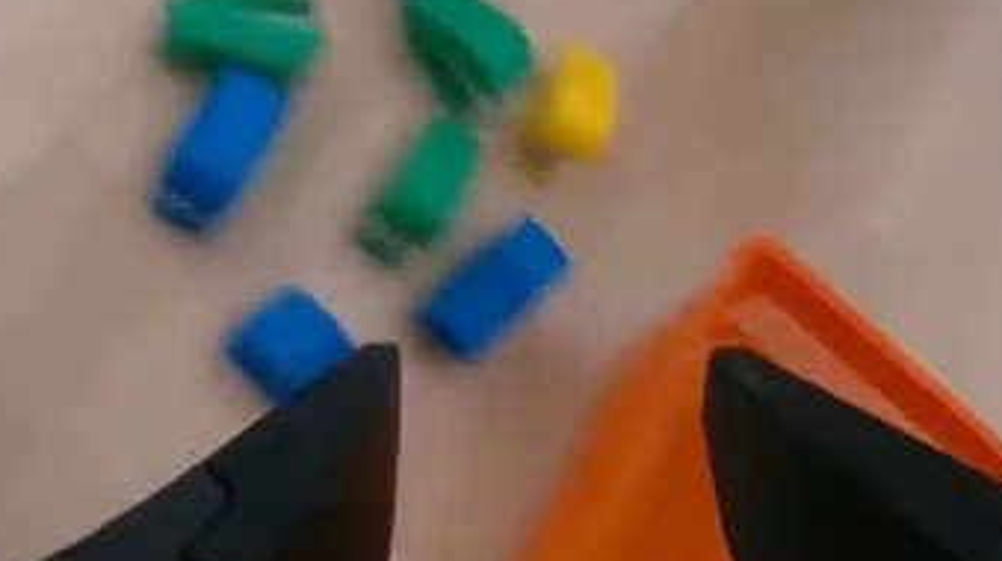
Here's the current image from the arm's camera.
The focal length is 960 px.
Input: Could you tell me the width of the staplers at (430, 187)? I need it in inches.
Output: 0.7 in
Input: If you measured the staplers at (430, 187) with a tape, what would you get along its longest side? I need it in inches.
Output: 1.6 in
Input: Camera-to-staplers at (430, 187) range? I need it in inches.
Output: 9.1 in
